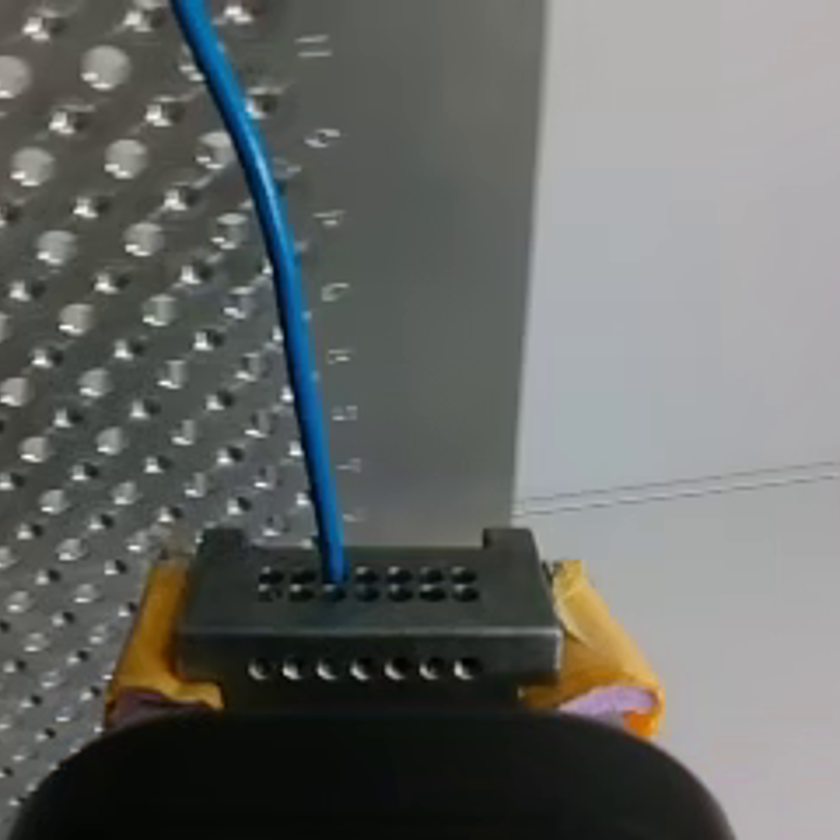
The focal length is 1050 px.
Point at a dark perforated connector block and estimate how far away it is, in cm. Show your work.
Location: (432, 631)
Edge pixels: (183, 617), (554, 617)
Apparent size = 554 - 183 = 371 px
Real size ~ 4.0 cm
Distance = focal length * real size / apparent size = 1050 * 4.0 / 371 = 11.3 cm
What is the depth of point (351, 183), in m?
0.240
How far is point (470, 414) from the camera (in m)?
0.291
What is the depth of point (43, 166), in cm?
22.9
